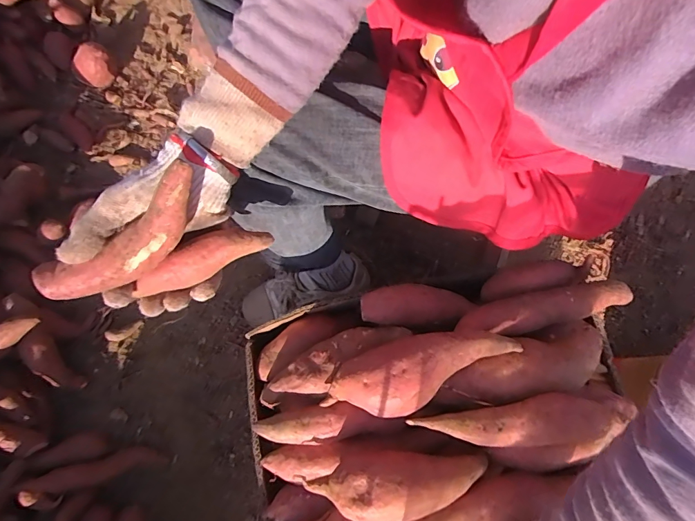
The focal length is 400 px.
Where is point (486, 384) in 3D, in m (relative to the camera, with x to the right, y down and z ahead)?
(0.142, 0.126, 0.410)

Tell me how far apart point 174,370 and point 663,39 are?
764mm

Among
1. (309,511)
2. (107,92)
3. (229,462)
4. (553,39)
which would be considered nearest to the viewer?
(553,39)

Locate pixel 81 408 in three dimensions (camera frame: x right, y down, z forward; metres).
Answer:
(-0.444, 0.247, 0.673)

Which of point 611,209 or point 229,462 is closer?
point 611,209

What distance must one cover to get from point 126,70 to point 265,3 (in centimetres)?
72.0

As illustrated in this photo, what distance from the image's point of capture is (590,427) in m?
0.359

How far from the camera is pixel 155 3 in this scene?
2.994ft

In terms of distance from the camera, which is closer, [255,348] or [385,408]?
[385,408]

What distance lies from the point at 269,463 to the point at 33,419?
0.452 meters

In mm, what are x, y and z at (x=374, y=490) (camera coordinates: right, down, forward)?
(24, 205, 358)

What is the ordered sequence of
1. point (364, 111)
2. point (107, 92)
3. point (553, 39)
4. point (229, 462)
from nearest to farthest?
1. point (553, 39)
2. point (364, 111)
3. point (229, 462)
4. point (107, 92)

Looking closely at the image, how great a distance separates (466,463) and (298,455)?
17.0 cm

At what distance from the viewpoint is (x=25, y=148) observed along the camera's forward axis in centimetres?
77.5

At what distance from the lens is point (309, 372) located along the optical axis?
42.6 centimetres

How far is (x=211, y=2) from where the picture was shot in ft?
1.522

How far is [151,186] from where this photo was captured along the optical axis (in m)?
0.322

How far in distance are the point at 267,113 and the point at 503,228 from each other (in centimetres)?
23.9

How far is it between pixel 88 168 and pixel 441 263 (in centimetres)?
70.5

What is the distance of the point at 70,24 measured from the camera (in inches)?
33.38

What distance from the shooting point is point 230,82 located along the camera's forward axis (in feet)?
1.043

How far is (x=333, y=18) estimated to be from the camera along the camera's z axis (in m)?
0.316

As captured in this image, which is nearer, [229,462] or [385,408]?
[385,408]
